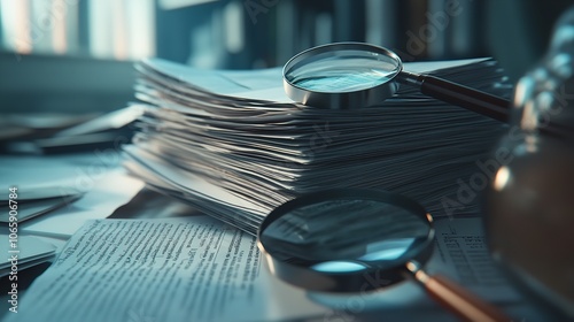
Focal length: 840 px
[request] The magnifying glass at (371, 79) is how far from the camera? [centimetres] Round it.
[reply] 58 cm
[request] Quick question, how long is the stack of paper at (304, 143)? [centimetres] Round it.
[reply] 26 cm
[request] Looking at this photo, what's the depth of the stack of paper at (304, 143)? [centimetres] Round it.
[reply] 57 cm
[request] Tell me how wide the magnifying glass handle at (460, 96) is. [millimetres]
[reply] 13 mm
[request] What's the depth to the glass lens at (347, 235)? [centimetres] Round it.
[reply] 53 cm
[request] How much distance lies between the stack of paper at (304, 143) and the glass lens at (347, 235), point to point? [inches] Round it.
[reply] 3 in
